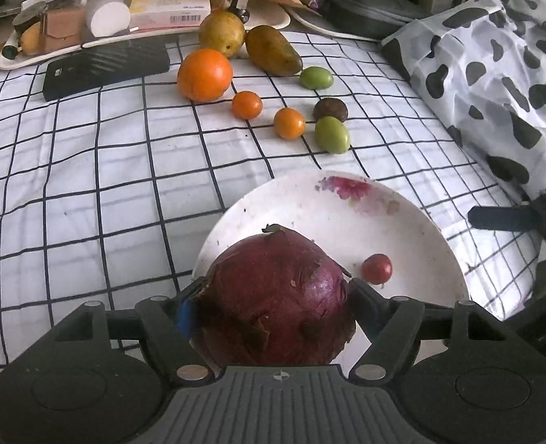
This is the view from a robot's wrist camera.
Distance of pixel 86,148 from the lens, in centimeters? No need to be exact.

Roughly 22 cm from the viewpoint.

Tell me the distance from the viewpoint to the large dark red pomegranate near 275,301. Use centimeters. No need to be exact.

Depth: 10 cm.

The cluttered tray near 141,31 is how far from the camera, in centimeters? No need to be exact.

Close to 29 cm.

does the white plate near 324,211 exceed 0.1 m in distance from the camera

Yes.

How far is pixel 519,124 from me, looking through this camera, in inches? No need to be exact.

Estimated at 12 in.

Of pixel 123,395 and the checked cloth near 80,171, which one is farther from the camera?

It would be the checked cloth near 80,171.

